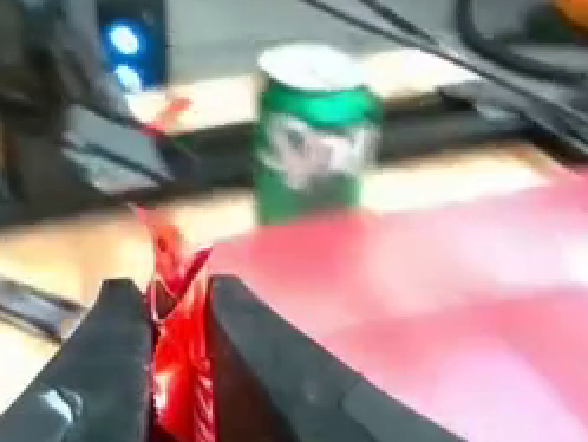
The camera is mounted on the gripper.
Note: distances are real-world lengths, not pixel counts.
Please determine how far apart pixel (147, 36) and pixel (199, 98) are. 134.5 centimetres
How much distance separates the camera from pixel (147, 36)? 189.5 centimetres
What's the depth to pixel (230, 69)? 270.3 centimetres
